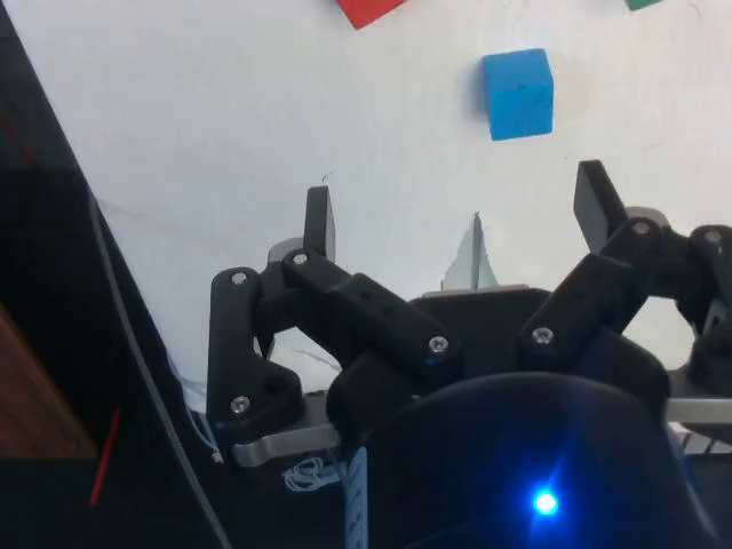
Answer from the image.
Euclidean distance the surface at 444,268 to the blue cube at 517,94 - 0.254 m
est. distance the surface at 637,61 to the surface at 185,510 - 0.931 m
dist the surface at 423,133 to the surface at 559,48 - 0.134 m
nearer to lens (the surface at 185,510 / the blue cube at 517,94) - the blue cube at 517,94
